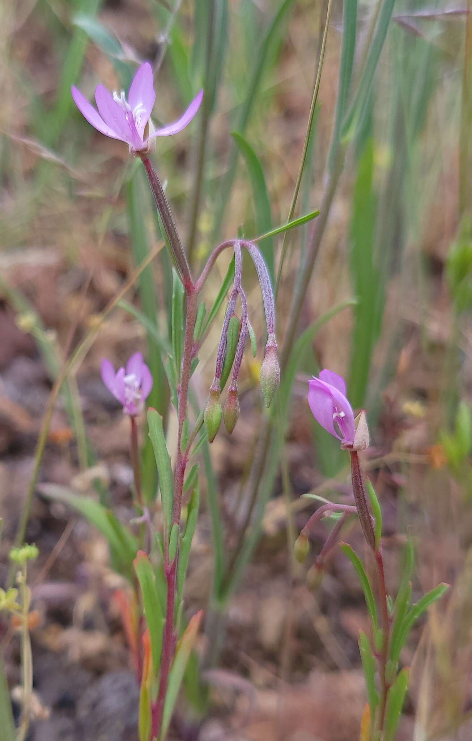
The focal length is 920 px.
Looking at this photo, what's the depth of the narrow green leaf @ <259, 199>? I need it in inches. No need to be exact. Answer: 8
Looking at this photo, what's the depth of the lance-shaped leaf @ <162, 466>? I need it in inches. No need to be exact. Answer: 7
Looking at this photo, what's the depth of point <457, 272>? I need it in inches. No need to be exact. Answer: 10
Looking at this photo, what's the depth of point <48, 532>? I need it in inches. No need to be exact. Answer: 11
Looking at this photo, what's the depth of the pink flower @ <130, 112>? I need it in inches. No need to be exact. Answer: 6
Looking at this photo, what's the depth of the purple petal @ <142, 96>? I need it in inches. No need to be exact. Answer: 6
